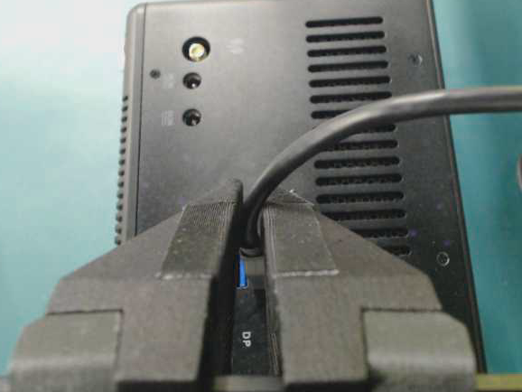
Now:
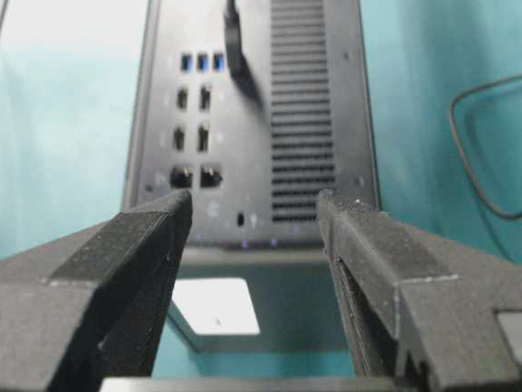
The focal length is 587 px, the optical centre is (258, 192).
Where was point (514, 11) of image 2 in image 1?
out of view
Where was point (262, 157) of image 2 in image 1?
out of view
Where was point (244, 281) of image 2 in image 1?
out of view
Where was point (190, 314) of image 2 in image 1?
out of view
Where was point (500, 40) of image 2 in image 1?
out of view
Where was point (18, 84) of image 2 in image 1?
out of view
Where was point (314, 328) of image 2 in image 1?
out of view
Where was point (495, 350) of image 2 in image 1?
on the gripper
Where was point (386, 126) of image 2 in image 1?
hidden
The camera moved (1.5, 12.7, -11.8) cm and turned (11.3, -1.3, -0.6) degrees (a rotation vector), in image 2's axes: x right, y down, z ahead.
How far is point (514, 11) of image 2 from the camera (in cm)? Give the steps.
Same point in image 1: out of view, so can't triangulate
Depth ≈ 56.8 cm
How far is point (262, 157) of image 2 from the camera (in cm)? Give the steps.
Same point in image 1: out of view, so can't triangulate
Depth ≈ 28.3 cm
